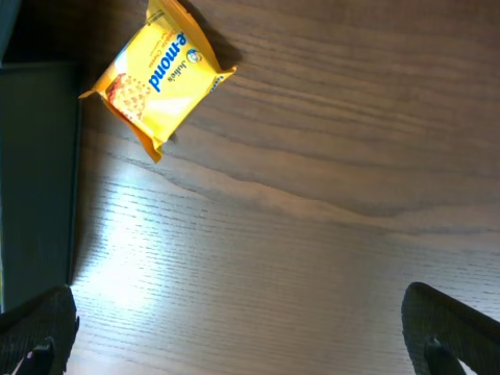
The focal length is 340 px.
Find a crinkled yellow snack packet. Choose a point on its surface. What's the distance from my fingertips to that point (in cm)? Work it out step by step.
Where the fingertips would meet: pixel (232, 310), depth ≈ 9.5 cm
Crinkled yellow snack packet: pixel (164, 73), depth ≈ 18.8 cm
Ahead = object depth - fingertip depth = 18.8 - 9.5 = 9.3 cm
Right of the fingertips ≈ -3.8 cm
Down from the fingertips ≈ -9.7 cm
Distance = √(ahead² + right² + down²) = √(9.3² + (-3.8)² + (-9.7)²) = 14.0 cm
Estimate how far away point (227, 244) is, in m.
0.256
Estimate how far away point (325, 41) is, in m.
0.204
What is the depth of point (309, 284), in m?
0.269
